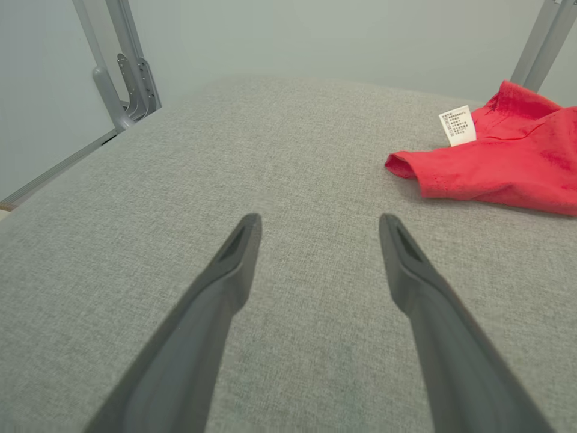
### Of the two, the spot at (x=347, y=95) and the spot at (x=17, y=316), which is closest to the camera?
Pretty sure it's the spot at (x=17, y=316).

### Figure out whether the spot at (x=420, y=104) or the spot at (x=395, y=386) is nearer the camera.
the spot at (x=395, y=386)

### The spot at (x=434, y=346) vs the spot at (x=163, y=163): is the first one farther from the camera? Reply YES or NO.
NO

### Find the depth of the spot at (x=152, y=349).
Roughly 6.3 centimeters from the viewpoint.

